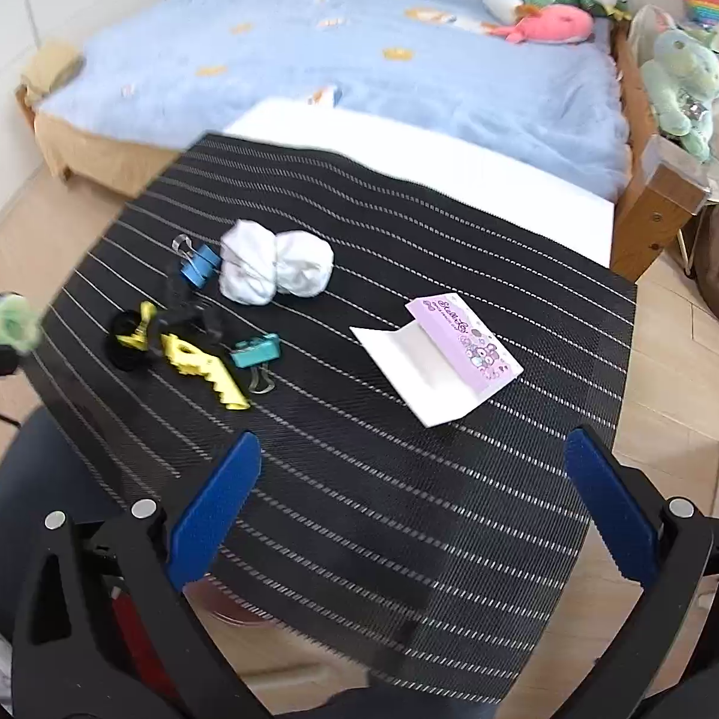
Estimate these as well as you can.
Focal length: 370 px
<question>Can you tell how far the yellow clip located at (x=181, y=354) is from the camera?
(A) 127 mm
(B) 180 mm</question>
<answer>(B) 180 mm</answer>
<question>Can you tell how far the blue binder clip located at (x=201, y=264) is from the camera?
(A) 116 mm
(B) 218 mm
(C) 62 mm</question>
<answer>(B) 218 mm</answer>
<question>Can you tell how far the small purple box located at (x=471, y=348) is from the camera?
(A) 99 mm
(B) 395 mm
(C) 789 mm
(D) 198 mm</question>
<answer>(D) 198 mm</answer>
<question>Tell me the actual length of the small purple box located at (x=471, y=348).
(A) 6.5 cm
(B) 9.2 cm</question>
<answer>(A) 6.5 cm</answer>
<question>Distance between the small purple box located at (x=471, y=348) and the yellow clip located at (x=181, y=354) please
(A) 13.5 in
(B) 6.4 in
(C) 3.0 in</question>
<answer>(B) 6.4 in</answer>
